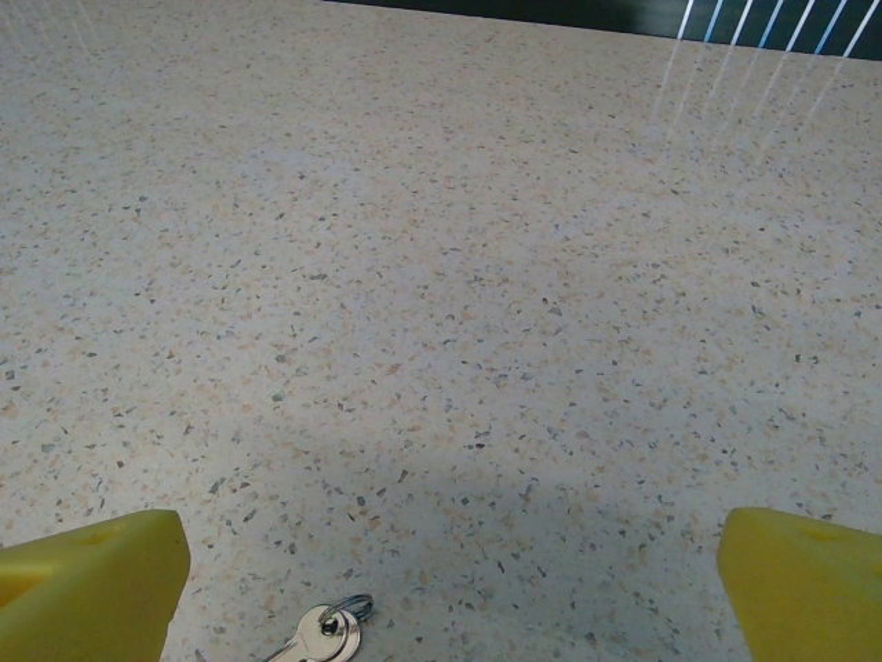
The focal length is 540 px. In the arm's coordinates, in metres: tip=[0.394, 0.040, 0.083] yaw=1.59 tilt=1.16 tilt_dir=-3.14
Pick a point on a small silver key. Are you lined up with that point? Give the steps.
Small silver key: at (325, 636)
Spot straight below the gripper: (442, 631)
Offset right in the picture ≈ -0.033 m
Offset up in the picture ≈ -0.001 m
Picture right, in the arm's axes = (cos(yaw), sin(yaw)) = (cos(1.59), sin(1.59)) = (-0.019, 1.000)
Picture up, in the arm's axes = (-sin(yaw), cos(yaw)) = (-1.000, -0.019)
Move = offset right * picture right + offset up * picture up = -0.033 * (-0.019, 1.000) + (-0.001) * (-1.000, -0.019) = (0.002, -0.033) m
New position = tip + move = (0.394, 0.040) + (0.002, -0.033) = (0.396, 0.007) m
Length of the move = sqrt(0.002^2 + (-0.033)^2) = 0.033 m
Lined up (within 0.02 m)? 0.033 >= 0.02, so no
